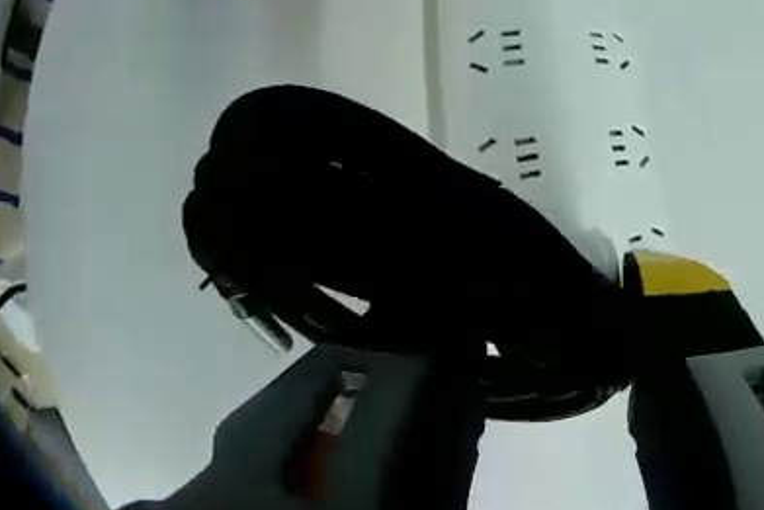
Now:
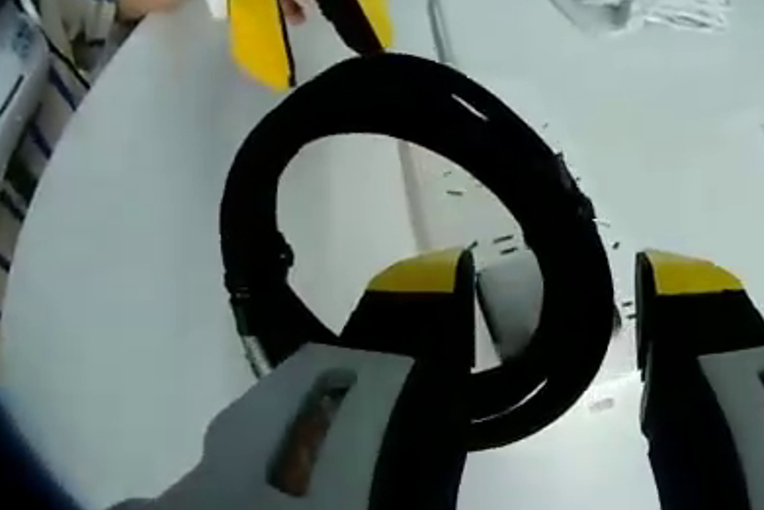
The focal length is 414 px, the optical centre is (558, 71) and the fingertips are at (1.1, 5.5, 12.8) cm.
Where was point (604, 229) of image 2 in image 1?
[637, 141]
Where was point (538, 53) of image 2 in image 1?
out of view
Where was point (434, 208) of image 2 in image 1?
[454, 84]
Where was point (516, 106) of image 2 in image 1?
out of view
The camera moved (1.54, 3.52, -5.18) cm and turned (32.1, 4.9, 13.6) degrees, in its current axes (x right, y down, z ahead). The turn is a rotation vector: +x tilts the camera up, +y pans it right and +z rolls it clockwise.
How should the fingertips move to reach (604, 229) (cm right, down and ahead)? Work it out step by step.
Same point in image 1: (637, 141)
Lens distortion: small
Corrected for the turn = (637, 141) rotated by (-32.1, -4.9, -13.6) degrees = (669, 407)
Shift in y = 407 − 229 = 178 px
Pixels from centre = 407 − 71 = 336 px
Depth = (focal length × move down − pixels from centre × move ahead) / shift = (414 × 3.52 − 336 × (-5.18)) / 178 = (1457.28 − (-1740.48)) / 178 = 3197.76 / 178 = 18.0 cm
Right of the camera ≈ 2.1 cm
Down from the camera ≈ 7.3 cm
Offset = (right, down, depth) − fingertips = (2.1, 7.3, 18.0) − (1.1, 5.5, 12.8) = (1.0, 1.8, 5.2) cm
If I closed now, would that point be between the fingertips? no
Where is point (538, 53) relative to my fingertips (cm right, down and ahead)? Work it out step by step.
Same point in image 1: out of view, so can't triangulate
Depth ≈ 37.4 cm
Right of the camera = (x − centre x) × depth / focal length = (538 − 558) × 37.4 / 414 = -1.8 cm
Down from the camera = (y − centre y) × depth / focal length = (53 − 71) × 37.4 / 414 = -1.6 cm
Offset = (right, down, depth) − fingertips = (-1.8, -1.6, 37.4) − (1.1, 5.5, 12.8) = (-2.9, -7.1, 24.6) cm
If I closed now, would that point be between the fingertips? no
